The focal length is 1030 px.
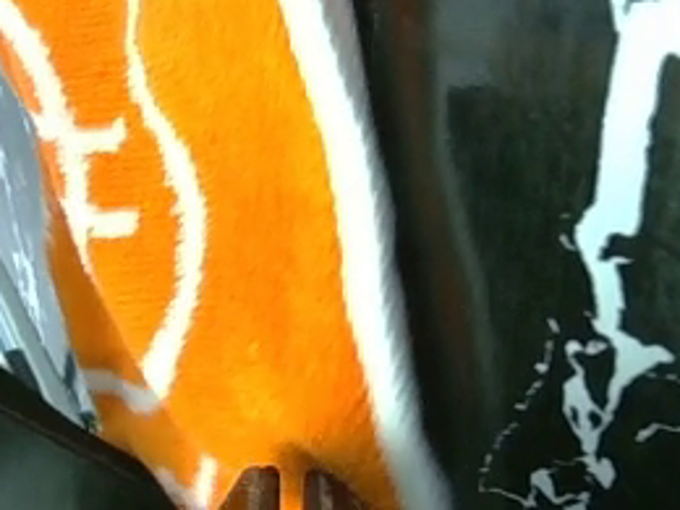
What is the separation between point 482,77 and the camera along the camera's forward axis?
0.103m

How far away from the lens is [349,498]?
0.420 ft

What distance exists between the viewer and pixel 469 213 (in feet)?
0.363

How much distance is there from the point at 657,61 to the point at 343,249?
0.051 m

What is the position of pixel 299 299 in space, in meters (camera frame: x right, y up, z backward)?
(-0.005, -0.006, -0.135)

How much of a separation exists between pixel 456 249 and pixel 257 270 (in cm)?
3.6

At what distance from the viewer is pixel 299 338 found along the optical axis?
138 mm

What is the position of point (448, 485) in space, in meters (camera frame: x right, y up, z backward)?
(0.014, -0.029, -0.129)

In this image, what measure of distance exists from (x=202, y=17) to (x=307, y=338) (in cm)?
4.4

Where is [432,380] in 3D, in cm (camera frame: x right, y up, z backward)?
(1.1, -1.6, -12.7)

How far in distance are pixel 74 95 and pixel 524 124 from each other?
0.294 ft

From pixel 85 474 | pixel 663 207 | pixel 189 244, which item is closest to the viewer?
pixel 663 207

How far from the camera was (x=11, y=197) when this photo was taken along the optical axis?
46.2 centimetres

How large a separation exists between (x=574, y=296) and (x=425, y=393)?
37mm

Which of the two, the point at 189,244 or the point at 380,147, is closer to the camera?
the point at 380,147

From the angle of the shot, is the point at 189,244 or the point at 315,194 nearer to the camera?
the point at 315,194

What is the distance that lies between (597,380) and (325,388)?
0.154ft

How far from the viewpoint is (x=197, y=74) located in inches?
5.45

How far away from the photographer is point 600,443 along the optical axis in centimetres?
9.8

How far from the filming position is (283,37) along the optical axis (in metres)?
0.123

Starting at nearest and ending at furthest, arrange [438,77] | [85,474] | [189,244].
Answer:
[438,77], [189,244], [85,474]

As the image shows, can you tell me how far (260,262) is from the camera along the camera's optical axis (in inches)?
5.53

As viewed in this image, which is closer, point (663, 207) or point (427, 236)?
point (663, 207)
